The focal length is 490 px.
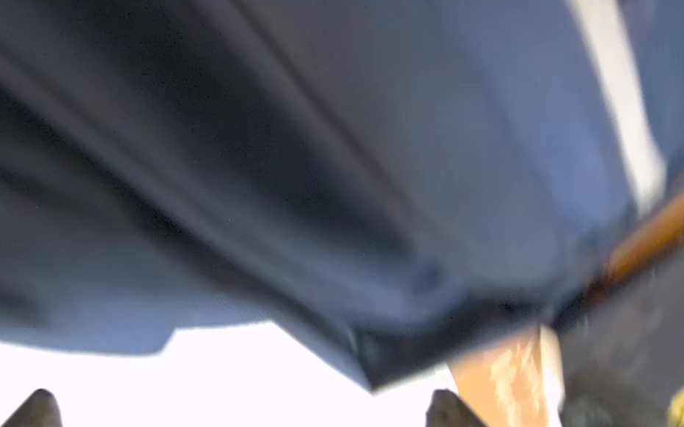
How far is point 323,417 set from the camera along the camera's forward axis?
0.829 feet

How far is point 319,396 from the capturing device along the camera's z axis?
9.62 inches

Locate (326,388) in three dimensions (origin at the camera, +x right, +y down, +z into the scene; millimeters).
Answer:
(-10, 75, 245)

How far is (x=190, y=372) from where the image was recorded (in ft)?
0.646

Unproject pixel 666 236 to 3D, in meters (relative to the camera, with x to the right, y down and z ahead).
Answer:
(0.168, 0.008, 0.304)

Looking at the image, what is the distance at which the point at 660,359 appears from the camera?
31.5cm

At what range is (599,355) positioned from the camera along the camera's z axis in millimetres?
283

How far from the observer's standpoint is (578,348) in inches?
10.72

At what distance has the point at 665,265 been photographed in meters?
0.295

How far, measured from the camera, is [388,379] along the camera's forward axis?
14.9 cm

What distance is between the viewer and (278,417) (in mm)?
237
